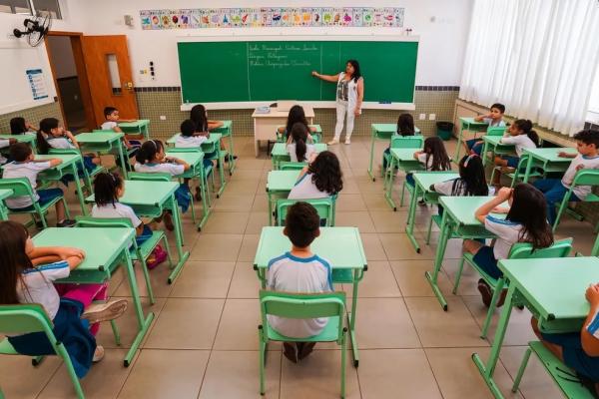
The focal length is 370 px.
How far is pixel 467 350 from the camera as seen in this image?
2.46m

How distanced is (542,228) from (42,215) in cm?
410

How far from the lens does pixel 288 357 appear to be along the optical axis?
2326 mm

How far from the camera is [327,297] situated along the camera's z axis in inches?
67.8

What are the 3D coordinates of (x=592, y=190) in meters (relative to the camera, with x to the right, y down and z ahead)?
(3.14, -0.10, 4.01)

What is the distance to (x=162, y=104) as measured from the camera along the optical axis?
25.2ft

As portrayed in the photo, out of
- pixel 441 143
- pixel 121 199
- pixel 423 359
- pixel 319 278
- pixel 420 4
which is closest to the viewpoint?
pixel 319 278

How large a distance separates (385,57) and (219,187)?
4283 millimetres

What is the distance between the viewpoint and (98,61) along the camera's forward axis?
727 centimetres

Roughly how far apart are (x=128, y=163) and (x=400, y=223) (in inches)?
159

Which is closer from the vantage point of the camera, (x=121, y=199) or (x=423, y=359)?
(x=423, y=359)

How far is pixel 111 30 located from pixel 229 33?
88.9 inches

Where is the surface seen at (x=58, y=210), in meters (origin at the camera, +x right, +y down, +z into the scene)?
(-2.63, 0.13, 4.07)

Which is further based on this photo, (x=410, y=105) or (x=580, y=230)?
(x=410, y=105)

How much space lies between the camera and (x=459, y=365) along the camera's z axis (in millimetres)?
2352

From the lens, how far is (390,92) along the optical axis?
24.3 ft

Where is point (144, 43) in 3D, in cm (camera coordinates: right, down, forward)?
(-300, -302, 724)

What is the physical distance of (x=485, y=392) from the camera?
217 centimetres

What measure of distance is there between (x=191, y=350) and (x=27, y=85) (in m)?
5.58

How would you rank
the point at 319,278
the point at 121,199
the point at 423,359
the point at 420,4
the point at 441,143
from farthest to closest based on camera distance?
the point at 420,4, the point at 441,143, the point at 121,199, the point at 423,359, the point at 319,278

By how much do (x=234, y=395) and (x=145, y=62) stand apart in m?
7.00

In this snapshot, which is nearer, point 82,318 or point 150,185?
point 82,318

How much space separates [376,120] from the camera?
7777mm
